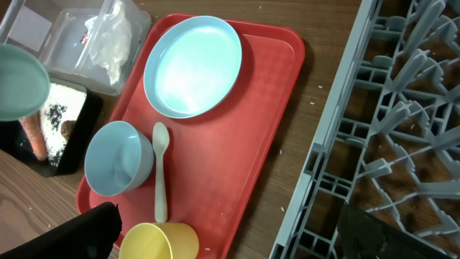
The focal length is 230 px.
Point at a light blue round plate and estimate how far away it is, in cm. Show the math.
Pixel: (194, 62)
Opposite edges: (153, 107), (232, 28)
Size in the image = sqrt((232 - 153)^2 + (107 - 28)^2) = 112 px
Actual size: about 18.6 cm
Depth = focal length * actual size / size in the image = 230 * 18.6 / 112 = 38.2 cm
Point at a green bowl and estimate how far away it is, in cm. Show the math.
Pixel: (24, 78)
Opposite edges: (24, 50), (24, 116)
Size in the image = 116 - 50 = 66 px
Actual size: about 8.4 cm
Depth = focal length * actual size / size in the image = 230 * 8.4 / 66 = 29.3 cm
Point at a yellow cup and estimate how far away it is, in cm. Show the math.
Pixel: (142, 244)
Opposite edges: (123, 241), (198, 241)
Size in the image = 198 - 123 = 75 px
Actual size: about 9.6 cm
Depth = focal length * actual size / size in the image = 230 * 9.6 / 75 = 29.4 cm
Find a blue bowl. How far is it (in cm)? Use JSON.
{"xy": [118, 158], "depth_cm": 41.3}
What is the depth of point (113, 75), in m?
0.44
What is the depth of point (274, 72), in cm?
34.7
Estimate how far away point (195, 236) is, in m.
0.32
